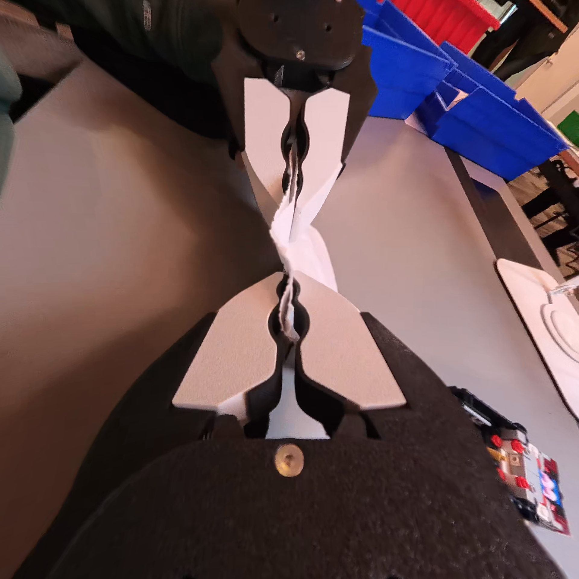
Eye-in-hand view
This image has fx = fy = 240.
Now determine: the spot at (240, 16) or the white tray at (539, 313), which is farther from the camera?
The white tray at (539, 313), I'd say.
Now determine: the spot at (272, 167) or the spot at (304, 402), which is farther from the camera?
The spot at (272, 167), I'd say.
Now determine: the spot at (69, 311) or the spot at (228, 343), which is farther from the camera?
The spot at (69, 311), I'd say.
Now determine: the spot at (133, 53) or the spot at (309, 14), which is farther from the camera?
The spot at (133, 53), I'd say.
If I drew a straight line from the spot at (228, 343) to the white tray at (539, 313), how long would it be? Use m.
0.453 m
